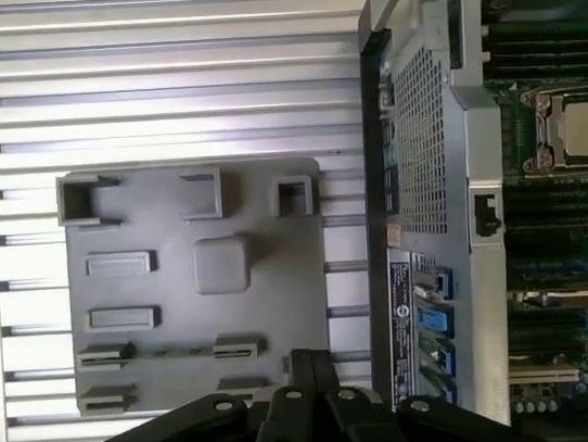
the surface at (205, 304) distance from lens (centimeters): 35.6
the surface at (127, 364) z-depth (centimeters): 35.2
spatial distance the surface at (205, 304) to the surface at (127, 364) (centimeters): 8.4
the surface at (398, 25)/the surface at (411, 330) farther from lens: surface at (411, 330)
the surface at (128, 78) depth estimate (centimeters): 36.7
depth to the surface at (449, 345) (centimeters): 22.9
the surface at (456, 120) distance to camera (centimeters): 21.4
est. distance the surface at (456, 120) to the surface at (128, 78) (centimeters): 28.1
